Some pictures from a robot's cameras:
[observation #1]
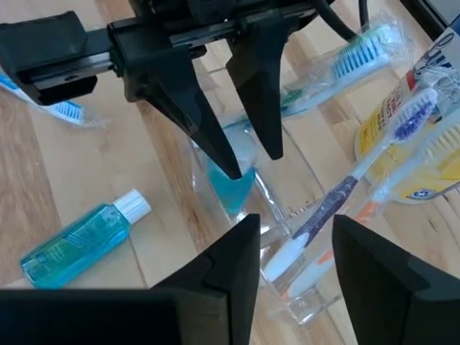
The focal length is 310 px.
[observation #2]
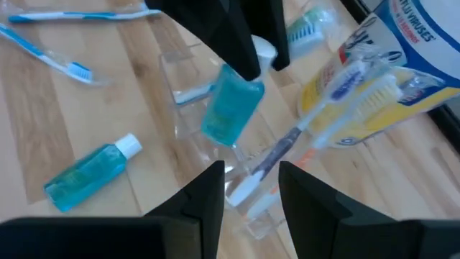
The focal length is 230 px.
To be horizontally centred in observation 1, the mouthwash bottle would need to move right.
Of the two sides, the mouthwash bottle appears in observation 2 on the left.
